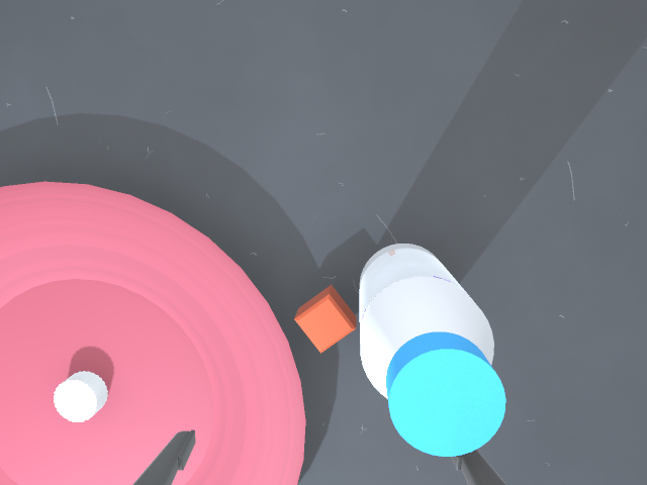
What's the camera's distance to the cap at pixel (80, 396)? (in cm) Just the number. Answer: 25.5
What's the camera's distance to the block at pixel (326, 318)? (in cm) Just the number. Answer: 23.2
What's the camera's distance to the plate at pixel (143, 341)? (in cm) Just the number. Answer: 25.9
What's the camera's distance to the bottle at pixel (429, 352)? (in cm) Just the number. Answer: 12.4
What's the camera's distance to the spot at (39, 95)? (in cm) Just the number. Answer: 24.7
